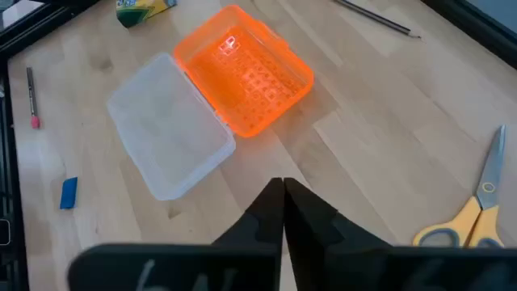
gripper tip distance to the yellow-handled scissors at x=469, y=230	10.7 in
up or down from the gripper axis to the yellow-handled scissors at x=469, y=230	down
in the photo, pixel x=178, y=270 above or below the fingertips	below
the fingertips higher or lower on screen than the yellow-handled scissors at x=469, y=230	higher
